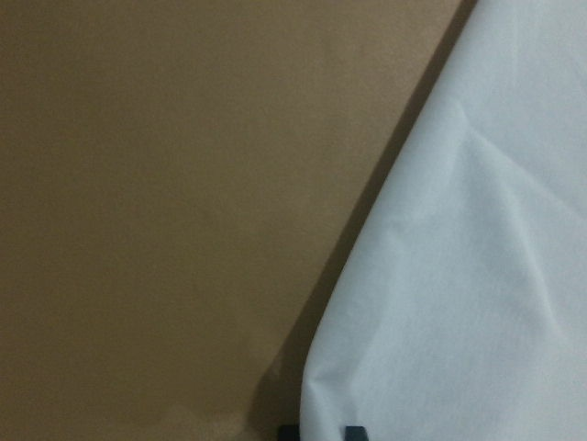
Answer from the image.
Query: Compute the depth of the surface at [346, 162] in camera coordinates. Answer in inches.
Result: I'd say 6 in.
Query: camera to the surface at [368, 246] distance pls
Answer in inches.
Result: It's about 7 in away.
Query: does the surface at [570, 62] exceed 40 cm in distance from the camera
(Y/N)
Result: N
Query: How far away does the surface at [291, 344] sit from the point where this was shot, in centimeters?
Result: Depth: 16 cm.
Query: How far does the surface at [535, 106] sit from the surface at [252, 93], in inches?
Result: ~5 in
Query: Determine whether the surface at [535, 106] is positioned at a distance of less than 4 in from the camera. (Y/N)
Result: N
